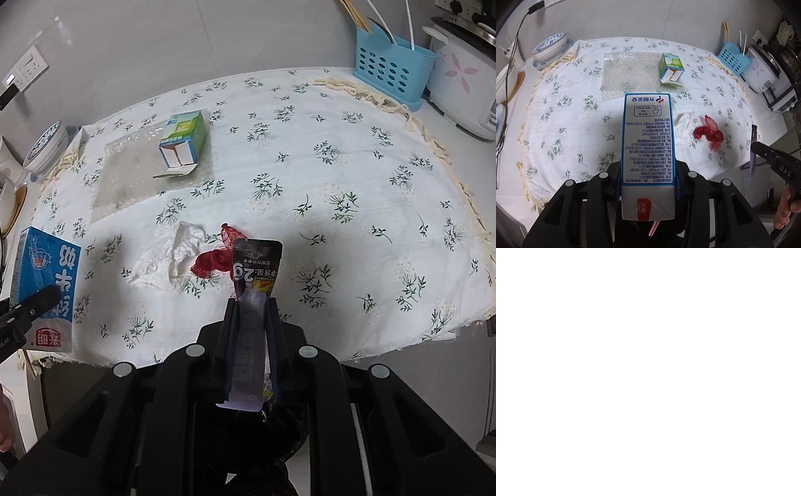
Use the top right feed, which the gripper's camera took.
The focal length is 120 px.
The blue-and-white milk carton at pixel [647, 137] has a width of 0.041 metres.
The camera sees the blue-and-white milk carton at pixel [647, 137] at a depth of 0.091 metres.
